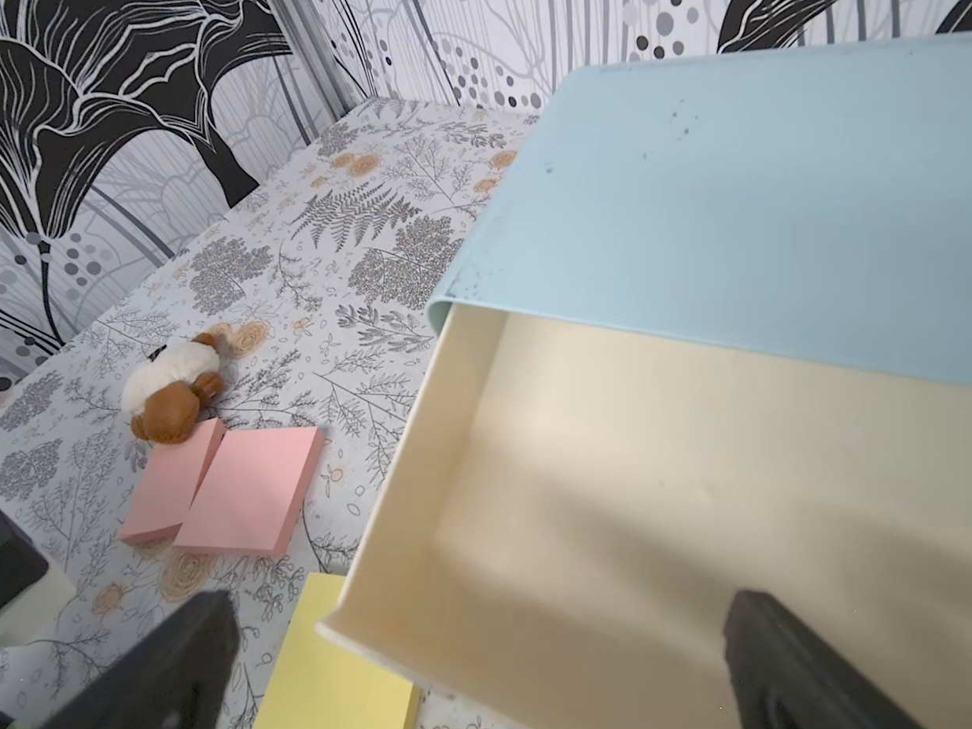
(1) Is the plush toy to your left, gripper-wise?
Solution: yes
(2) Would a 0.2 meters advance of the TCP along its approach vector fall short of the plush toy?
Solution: yes
